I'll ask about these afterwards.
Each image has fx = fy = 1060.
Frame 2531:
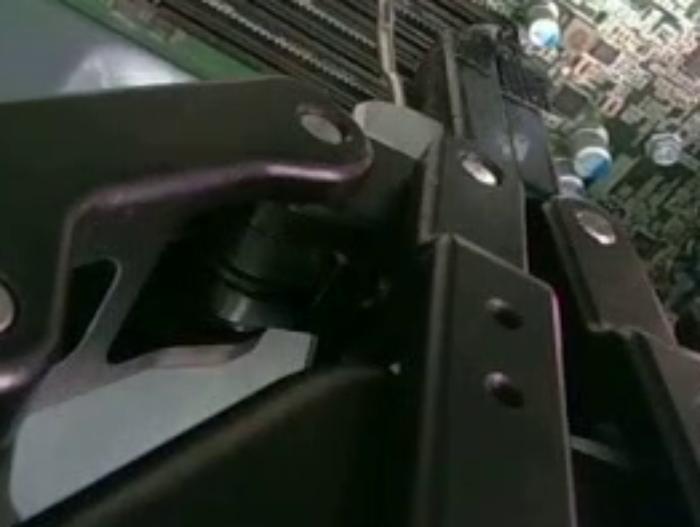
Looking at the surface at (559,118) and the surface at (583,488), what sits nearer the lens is the surface at (583,488).
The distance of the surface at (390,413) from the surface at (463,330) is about 0.9 centimetres.
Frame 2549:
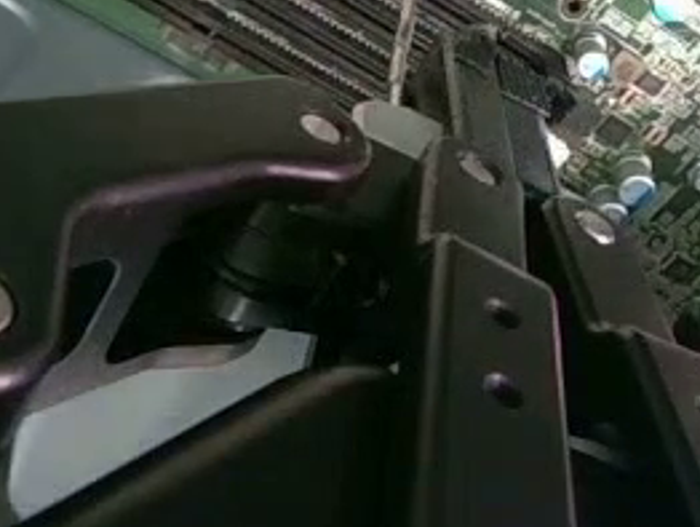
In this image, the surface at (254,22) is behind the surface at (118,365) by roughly 10.8 centimetres.
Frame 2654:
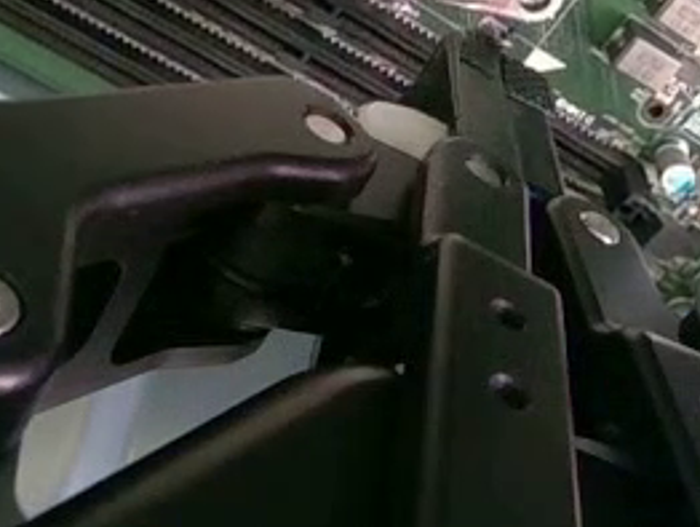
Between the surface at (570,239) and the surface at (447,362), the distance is 4.2 centimetres.
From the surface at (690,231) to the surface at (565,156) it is 3.2 centimetres.
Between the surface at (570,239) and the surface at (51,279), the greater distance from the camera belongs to the surface at (570,239).
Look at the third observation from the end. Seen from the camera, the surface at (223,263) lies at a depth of 11.0 centimetres.
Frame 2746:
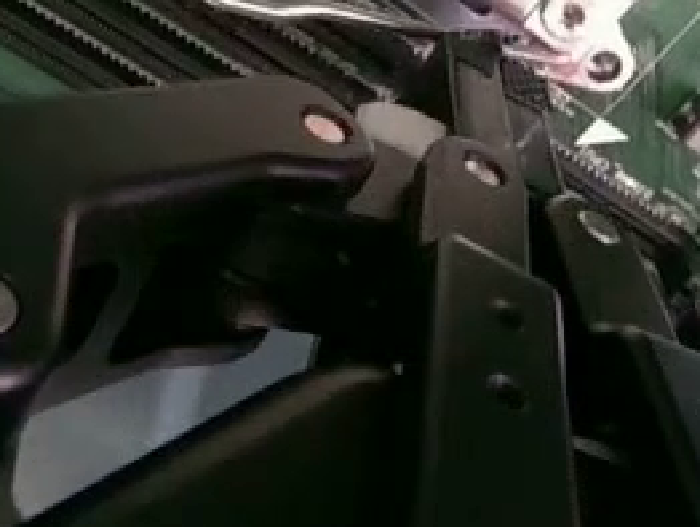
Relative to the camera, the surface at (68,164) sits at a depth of 9.1 centimetres.
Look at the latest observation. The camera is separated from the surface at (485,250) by 10.8 centimetres.
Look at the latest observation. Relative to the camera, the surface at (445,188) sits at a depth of 11.5 centimetres.
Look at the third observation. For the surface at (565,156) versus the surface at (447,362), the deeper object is the surface at (565,156).
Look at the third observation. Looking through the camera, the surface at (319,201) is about 11.1 centimetres away.
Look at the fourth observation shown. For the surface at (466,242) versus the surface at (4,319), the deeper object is the surface at (466,242).
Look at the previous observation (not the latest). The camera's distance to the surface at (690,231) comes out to 20.3 centimetres.
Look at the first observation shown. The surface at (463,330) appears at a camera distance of 9.0 centimetres.
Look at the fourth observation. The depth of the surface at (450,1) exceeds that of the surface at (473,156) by 3.6 centimetres.
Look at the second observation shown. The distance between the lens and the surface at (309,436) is 8.4 centimetres.
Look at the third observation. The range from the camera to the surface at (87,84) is 18.9 centimetres.
